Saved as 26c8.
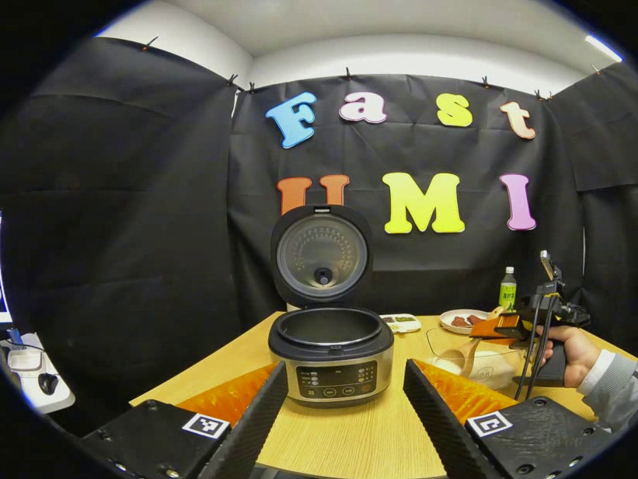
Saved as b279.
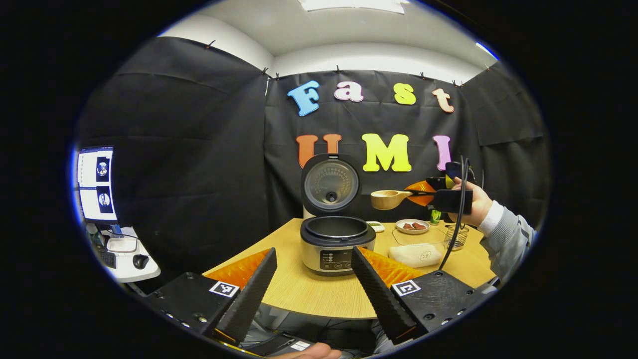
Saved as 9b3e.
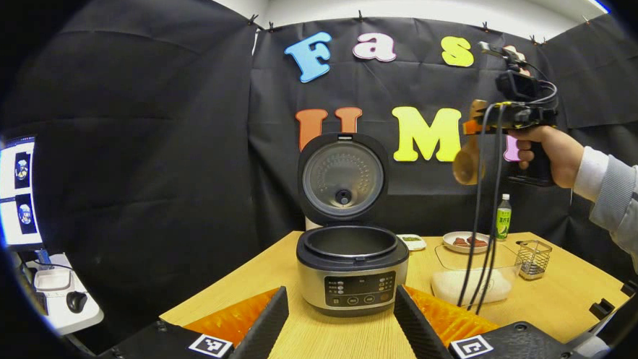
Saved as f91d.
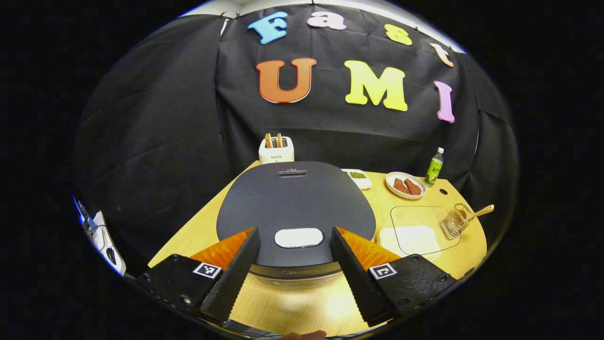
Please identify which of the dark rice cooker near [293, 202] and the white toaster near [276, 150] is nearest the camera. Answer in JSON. {"value": "dark rice cooker"}
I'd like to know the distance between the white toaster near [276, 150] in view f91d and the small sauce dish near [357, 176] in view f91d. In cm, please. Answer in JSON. {"value_cm": 36.4}
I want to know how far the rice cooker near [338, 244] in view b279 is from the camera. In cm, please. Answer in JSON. {"value_cm": 36.2}
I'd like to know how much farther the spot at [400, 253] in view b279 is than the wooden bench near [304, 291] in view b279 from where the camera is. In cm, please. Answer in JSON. {"value_cm": 11.0}
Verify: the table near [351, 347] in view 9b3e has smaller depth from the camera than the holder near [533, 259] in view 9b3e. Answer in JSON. {"value": true}
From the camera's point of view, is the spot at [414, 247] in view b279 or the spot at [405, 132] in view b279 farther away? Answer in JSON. {"value": "spot at [405, 132] in view b279"}
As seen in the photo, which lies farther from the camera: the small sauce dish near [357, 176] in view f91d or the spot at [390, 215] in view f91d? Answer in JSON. {"value": "small sauce dish near [357, 176] in view f91d"}
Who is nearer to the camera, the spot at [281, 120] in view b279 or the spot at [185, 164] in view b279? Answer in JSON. {"value": "spot at [185, 164] in view b279"}
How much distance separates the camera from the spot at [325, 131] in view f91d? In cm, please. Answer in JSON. {"value_cm": 71.2}
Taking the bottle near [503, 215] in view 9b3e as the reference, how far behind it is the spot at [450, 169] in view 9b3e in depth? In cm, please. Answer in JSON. {"value_cm": 25.9}
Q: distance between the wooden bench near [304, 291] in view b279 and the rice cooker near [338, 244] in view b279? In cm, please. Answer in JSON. {"value_cm": 17.3}
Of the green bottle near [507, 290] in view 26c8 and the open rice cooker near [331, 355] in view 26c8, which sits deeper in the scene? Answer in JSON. {"value": "green bottle"}
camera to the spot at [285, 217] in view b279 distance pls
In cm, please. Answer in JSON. {"value_cm": 111.5}
